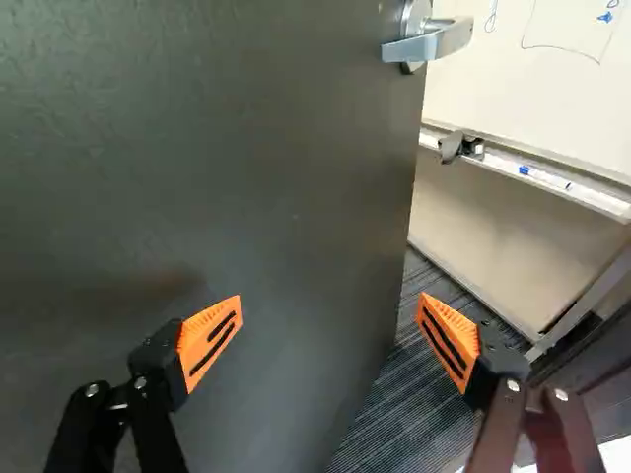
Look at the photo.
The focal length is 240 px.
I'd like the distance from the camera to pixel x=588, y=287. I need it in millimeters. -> 704 millimeters
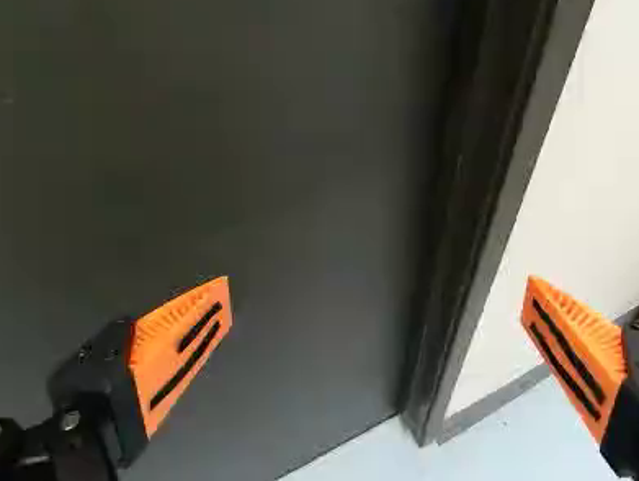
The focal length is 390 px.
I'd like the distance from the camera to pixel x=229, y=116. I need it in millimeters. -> 325 millimeters
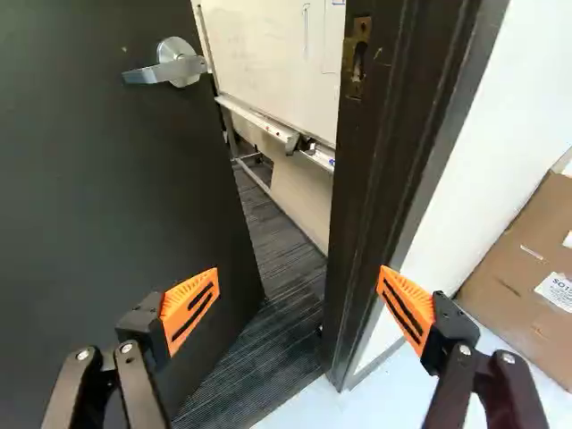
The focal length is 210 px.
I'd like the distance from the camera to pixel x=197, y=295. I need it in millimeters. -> 153 millimeters
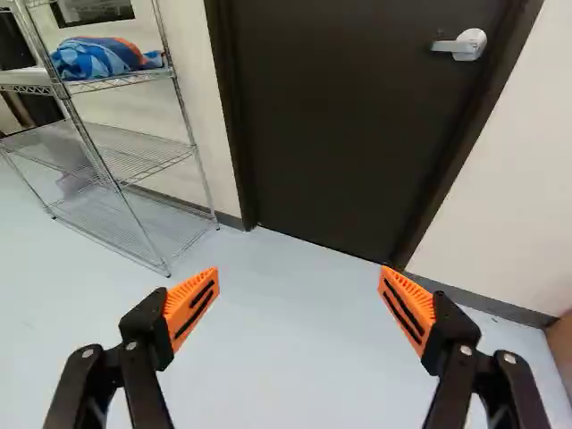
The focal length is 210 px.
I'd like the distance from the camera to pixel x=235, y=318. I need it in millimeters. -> 1004 millimeters
